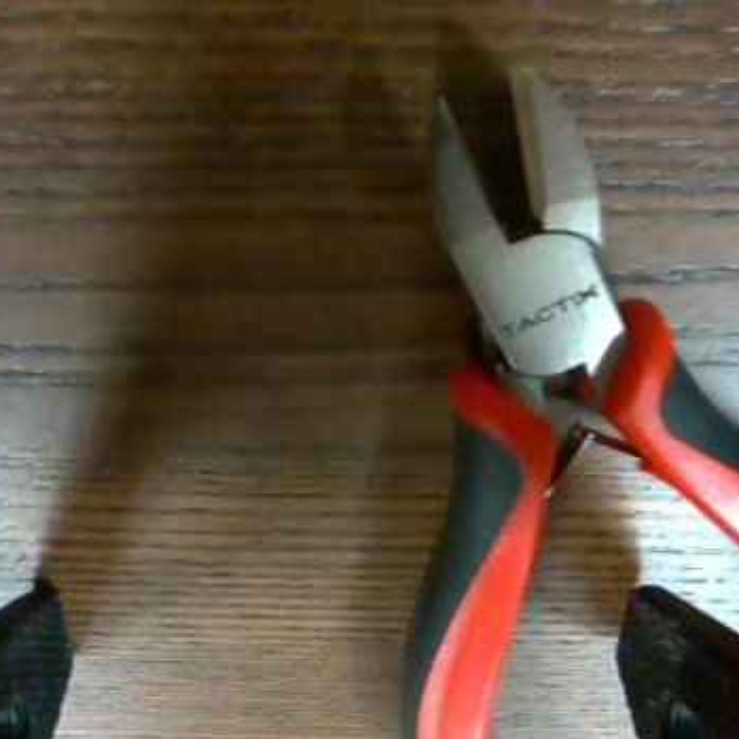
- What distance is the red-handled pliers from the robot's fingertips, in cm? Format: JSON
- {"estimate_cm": 5.1}
